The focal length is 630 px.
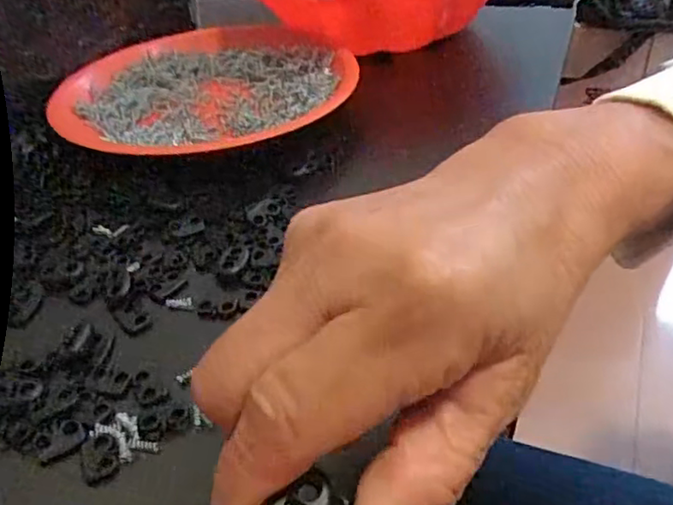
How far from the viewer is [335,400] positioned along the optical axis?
0.436 feet

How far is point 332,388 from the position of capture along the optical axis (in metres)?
0.133

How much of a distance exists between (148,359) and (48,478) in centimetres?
5.8

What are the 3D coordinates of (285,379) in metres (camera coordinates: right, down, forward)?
(-0.011, 0.028, 0.137)

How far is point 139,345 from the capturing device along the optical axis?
0.267 meters

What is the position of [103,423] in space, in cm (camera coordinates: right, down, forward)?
(-8.8, 6.4, 23.5)

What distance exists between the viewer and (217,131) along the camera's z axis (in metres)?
0.402

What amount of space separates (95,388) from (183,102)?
253mm

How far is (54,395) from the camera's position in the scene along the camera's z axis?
247 mm

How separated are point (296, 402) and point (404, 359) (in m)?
0.025

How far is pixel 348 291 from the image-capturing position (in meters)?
0.142

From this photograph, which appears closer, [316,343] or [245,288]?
[316,343]

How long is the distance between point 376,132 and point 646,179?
210mm

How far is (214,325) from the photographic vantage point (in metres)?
0.275

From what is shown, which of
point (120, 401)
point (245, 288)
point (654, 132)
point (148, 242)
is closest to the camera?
point (654, 132)

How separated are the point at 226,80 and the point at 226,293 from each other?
233 millimetres

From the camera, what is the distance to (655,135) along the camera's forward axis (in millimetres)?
199

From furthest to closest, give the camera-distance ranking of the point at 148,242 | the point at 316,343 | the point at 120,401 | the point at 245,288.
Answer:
the point at 148,242, the point at 245,288, the point at 120,401, the point at 316,343

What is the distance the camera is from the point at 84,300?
29.3cm

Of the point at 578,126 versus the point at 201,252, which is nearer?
the point at 578,126

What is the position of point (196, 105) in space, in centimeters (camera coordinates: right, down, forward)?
(-9.9, -10.4, 44.2)

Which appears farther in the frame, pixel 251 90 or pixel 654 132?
pixel 251 90

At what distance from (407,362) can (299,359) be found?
2.4 cm
